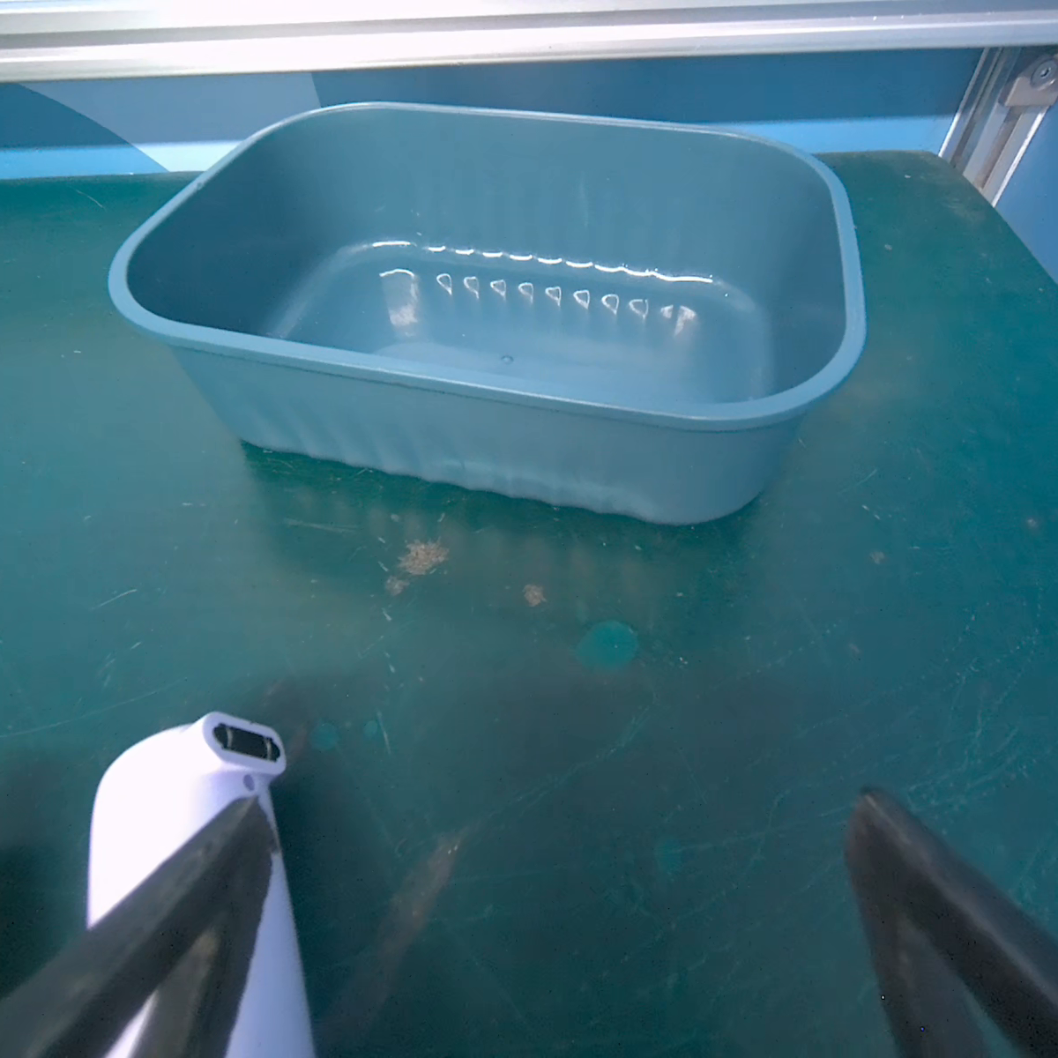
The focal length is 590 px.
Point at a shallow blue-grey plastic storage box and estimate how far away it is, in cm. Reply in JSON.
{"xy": [542, 306], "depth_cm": 29.5}
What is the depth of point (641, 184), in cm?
26.5
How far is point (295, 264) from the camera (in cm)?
28.1
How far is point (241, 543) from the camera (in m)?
0.21
